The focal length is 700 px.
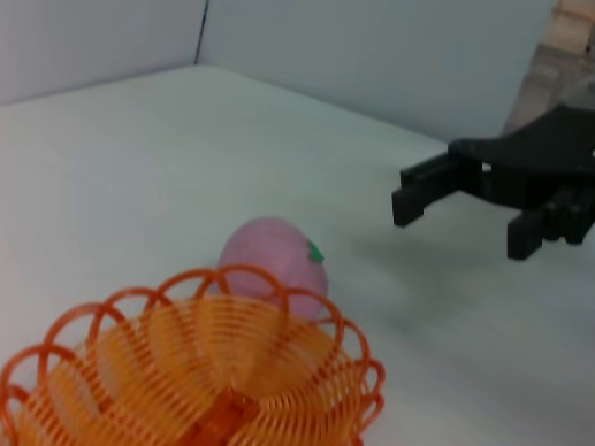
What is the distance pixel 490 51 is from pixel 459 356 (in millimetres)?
474

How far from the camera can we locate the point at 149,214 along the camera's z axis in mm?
457

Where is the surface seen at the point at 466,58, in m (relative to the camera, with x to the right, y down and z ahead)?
(0.187, -0.183, 0.780)

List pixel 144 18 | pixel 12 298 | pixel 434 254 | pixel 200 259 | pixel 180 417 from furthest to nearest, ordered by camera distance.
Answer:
1. pixel 144 18
2. pixel 434 254
3. pixel 200 259
4. pixel 12 298
5. pixel 180 417

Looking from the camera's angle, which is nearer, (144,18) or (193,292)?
(193,292)

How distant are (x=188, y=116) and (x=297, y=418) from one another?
415 millimetres

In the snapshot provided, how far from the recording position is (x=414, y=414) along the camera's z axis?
1.108 ft

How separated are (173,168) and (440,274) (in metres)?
0.215

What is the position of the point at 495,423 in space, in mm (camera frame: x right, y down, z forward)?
(96, 98, 348)

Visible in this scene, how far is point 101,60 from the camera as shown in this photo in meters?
0.670

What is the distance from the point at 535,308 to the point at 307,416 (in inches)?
9.04

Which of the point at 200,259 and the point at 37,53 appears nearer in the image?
the point at 200,259

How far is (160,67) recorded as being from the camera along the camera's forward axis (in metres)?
0.778

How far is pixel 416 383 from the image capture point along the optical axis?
36.1cm

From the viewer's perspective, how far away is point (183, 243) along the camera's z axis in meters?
0.433

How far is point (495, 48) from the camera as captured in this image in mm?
768

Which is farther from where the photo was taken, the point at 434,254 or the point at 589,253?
the point at 589,253

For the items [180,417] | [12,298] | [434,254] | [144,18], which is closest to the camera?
[180,417]

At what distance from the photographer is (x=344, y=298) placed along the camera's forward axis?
0.420 metres

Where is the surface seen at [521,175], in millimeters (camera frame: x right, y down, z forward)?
(113, -24, 358)

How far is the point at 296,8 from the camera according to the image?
81.3cm

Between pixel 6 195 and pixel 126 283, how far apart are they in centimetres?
11.5

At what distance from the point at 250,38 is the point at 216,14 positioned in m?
0.050
